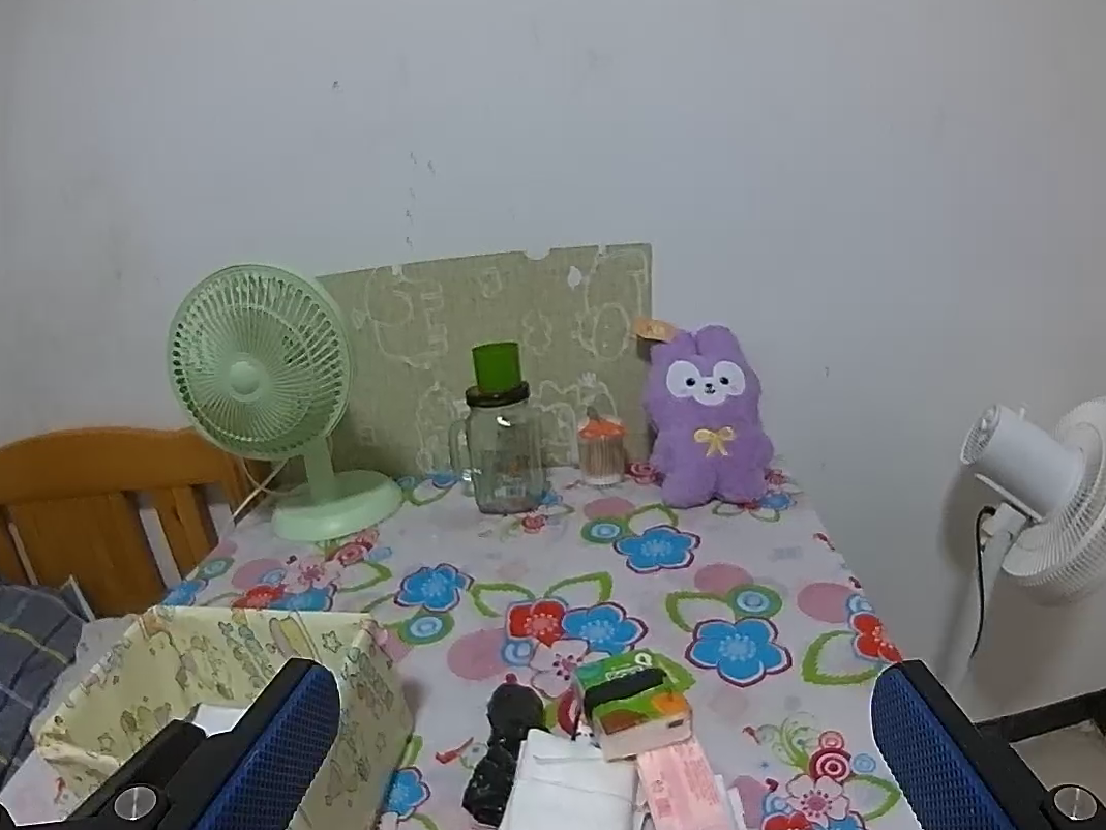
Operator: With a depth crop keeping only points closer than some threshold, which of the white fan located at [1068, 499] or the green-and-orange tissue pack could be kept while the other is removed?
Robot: the green-and-orange tissue pack
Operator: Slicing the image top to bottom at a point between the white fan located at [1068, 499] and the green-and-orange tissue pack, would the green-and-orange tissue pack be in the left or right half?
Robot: left
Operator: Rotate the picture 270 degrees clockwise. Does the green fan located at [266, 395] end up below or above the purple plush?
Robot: below
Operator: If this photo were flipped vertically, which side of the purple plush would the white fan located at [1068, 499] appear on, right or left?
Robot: right
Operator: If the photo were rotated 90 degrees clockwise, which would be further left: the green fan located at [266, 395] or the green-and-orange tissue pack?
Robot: the green-and-orange tissue pack
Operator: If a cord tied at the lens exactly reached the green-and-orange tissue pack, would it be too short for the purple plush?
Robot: yes
